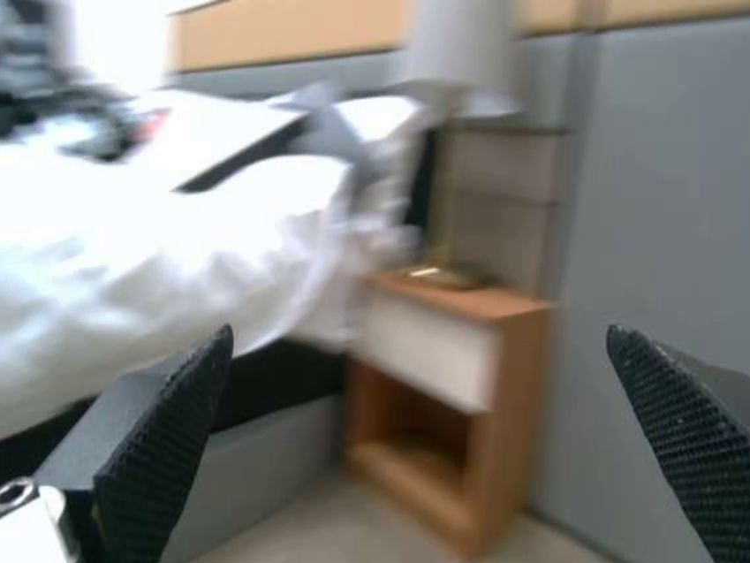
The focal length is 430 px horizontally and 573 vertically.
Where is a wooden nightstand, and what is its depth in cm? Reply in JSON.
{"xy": [479, 399], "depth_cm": 91.4}
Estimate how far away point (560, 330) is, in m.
1.110
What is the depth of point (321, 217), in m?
0.956
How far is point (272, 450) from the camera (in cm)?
100.7
